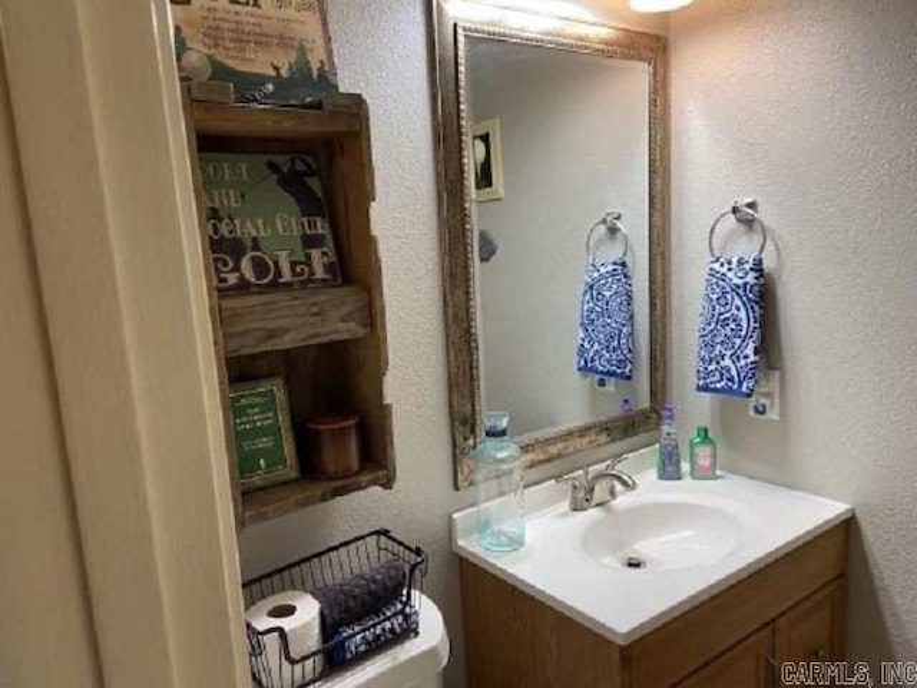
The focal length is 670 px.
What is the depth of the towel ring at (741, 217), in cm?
162.2
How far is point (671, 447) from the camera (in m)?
1.779
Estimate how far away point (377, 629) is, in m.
1.087
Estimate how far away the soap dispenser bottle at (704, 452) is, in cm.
176.9
